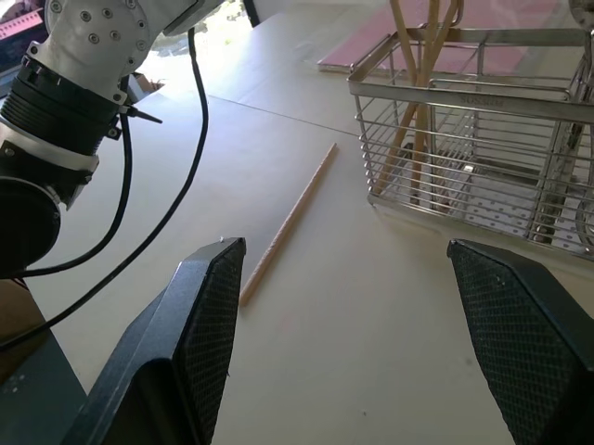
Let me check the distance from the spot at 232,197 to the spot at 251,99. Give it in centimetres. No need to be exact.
Approximately 25 cm
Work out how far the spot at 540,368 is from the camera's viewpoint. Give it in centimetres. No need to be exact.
Approximately 6 cm
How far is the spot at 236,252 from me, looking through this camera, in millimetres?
Approximately 95 mm
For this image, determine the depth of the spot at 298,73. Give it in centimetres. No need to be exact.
Approximately 64 cm
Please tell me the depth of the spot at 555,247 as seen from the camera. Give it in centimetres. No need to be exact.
Approximately 26 cm
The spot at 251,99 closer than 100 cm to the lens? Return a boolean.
True
